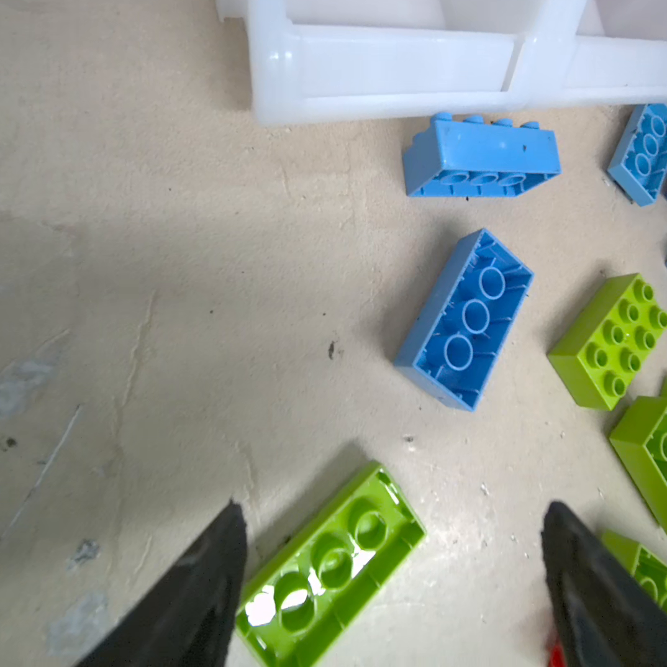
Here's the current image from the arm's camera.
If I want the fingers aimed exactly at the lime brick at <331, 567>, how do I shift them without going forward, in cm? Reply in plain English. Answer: Shift 2.1 cm to the left and 6.3 cm down.
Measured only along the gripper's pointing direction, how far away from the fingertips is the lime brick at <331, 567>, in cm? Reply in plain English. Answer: The lime brick at <331, 567>: 2.8 cm.
